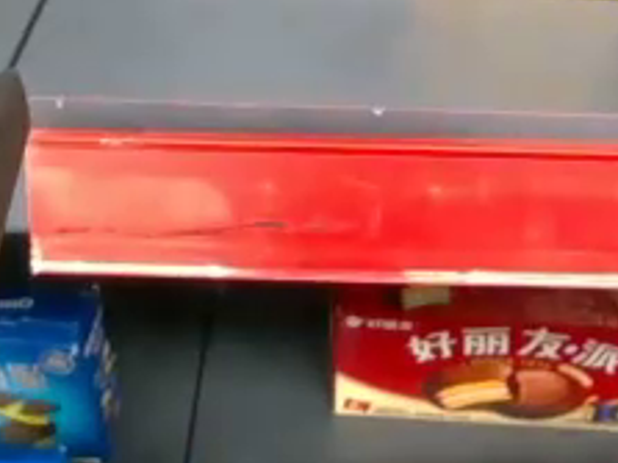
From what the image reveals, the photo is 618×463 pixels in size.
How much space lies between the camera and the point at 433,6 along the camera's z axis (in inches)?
11.95

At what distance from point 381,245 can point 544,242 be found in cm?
4.7

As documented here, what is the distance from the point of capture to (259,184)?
0.253 m

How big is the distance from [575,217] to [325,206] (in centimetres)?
7.1

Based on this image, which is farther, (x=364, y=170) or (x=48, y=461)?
(x=48, y=461)

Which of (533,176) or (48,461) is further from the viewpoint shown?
(48,461)

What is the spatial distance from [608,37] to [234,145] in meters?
0.129

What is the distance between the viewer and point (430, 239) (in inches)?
10.31

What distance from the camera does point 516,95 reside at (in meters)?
0.261

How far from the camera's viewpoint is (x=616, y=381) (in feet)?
2.081

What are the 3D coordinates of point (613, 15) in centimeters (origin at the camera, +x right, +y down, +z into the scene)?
(10.3, -7.3, 29.7)

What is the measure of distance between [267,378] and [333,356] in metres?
0.065

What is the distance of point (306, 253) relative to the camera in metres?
0.264

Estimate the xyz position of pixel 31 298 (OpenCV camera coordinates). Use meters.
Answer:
(-0.171, 0.040, 0.569)

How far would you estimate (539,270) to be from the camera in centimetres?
26.6

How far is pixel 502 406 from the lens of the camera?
65.3cm

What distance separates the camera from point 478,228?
0.854ft

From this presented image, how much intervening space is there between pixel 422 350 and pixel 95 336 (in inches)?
8.46

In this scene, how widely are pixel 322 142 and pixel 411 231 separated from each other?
3.7 centimetres

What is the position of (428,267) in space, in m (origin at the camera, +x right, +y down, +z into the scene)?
(0.035, 0.010, 0.266)
